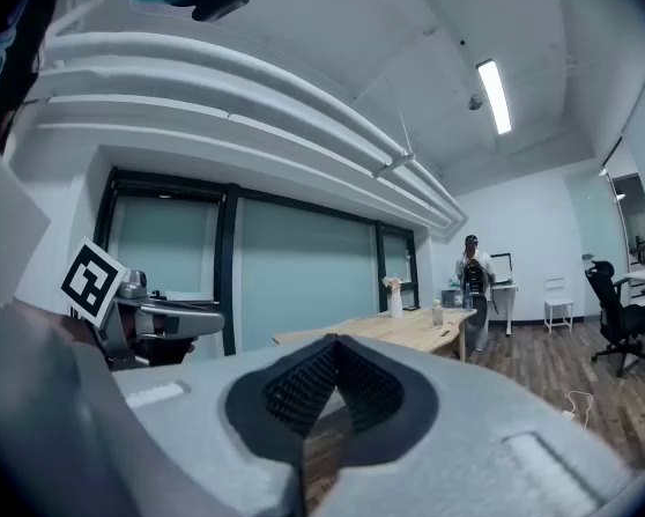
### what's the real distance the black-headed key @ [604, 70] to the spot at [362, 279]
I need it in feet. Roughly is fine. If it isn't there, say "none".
none

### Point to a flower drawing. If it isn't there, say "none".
none

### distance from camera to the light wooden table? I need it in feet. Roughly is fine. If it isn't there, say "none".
Approx. 3 ft.

